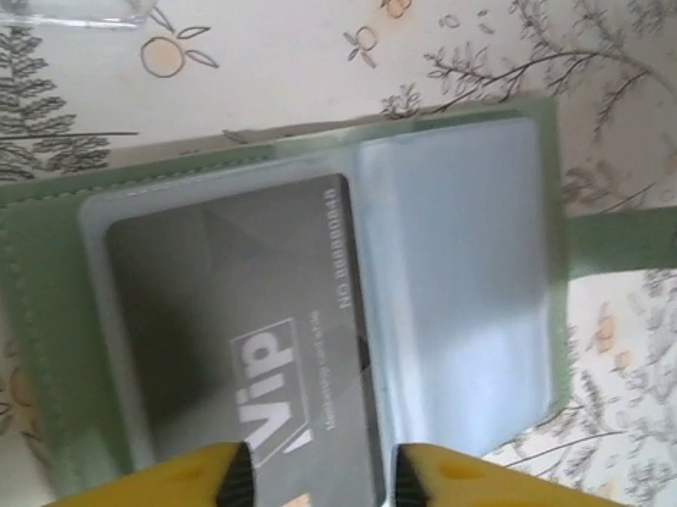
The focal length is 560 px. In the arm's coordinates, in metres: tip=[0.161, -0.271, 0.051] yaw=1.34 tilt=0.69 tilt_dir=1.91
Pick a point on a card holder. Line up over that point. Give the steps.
Card holder: pixel (28, 320)
Going straight down, the gripper lands at: (248, 418)
Gap right in the picture ≈ -0.038 m
Gap up in the picture ≈ 0.024 m
Picture right, in the arm's axes = (cos(yaw), sin(yaw)) = (cos(1.34), sin(1.34)) = (0.229, 0.973)
Picture up, in the arm's axes = (-sin(yaw), cos(yaw)) = (-0.973, 0.229)
Move = gap right * picture right + gap up * picture up = -0.038 * (0.229, 0.973) + 0.024 * (-0.973, 0.229) = (-0.032, -0.031) m
Target = tip + move = (0.161, -0.271) + (-0.032, -0.031) = (0.129, -0.302) m
Length of the move = sqrt((-0.032)^2 + (-0.031)^2) = 0.045 m
Lined up before the move (within 0.02 m)? 0.045 >= 0.02, so no
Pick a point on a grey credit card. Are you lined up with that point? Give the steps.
Grey credit card: pixel (208, 320)
Going straight down, the gripper lands at: (248, 418)
Gap right in the picture ≈ -0.008 m
Gap up in the picture ≈ 0.022 m
Picture right, in the arm's axes = (cos(yaw), sin(yaw)) = (cos(1.34), sin(1.34)) = (0.229, 0.973)
Picture up, in the arm's axes = (-sin(yaw), cos(yaw)) = (-0.973, 0.229)
Move = gap right * picture right + gap up * picture up = -0.008 * (0.229, 0.973) + 0.022 * (-0.973, 0.229) = (-0.023, -0.003) m
Target = tip + move = (0.161, -0.271) + (-0.023, -0.003) = (0.138, -0.274) m
Length of the move = sqrt((-0.023)^2 + (-0.003)^2) = 0.023 m
Lined up (within 0.02 m)? 0.023 >= 0.02, so no
